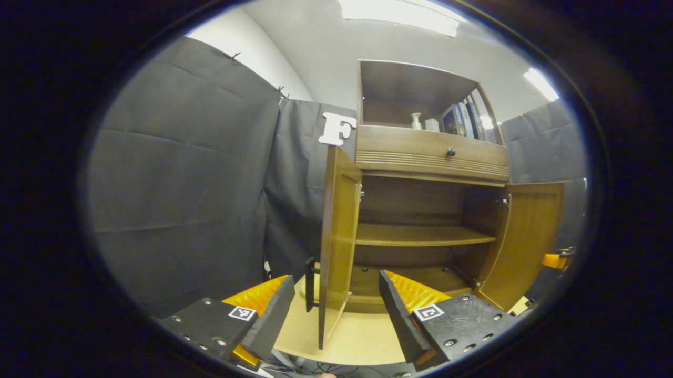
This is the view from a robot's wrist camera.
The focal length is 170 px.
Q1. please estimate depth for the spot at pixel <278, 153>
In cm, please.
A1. 113.8cm from the camera.

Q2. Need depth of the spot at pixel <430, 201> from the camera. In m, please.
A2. The spot at pixel <430, 201> sits about 0.825m away.

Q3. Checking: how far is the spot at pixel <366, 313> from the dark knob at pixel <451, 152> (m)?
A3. Straight line: 0.735m.

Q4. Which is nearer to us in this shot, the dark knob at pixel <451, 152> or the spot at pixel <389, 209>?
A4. Closer: the dark knob at pixel <451, 152>

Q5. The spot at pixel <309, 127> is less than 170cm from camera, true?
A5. yes

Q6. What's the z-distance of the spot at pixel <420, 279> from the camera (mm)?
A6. That's 672mm.

